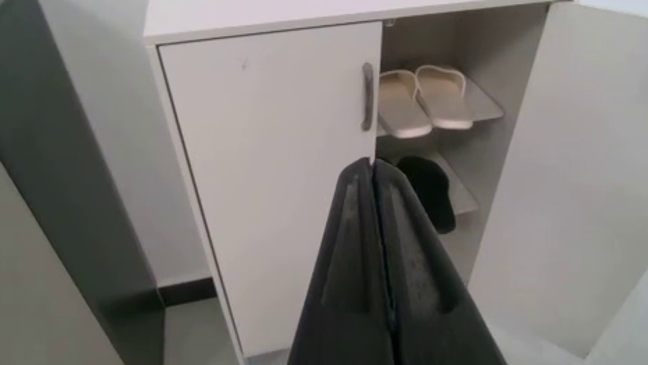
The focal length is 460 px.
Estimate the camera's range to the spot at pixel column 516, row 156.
0.607 m
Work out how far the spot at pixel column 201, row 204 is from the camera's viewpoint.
0.540 m
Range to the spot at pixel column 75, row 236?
0.585 m
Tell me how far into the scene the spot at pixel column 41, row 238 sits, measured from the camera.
0.519 m
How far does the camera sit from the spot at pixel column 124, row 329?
0.704 m
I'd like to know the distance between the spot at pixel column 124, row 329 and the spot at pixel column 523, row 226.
0.608 m
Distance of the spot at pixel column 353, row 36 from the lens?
0.456 m
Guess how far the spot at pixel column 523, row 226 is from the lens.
0.656 m
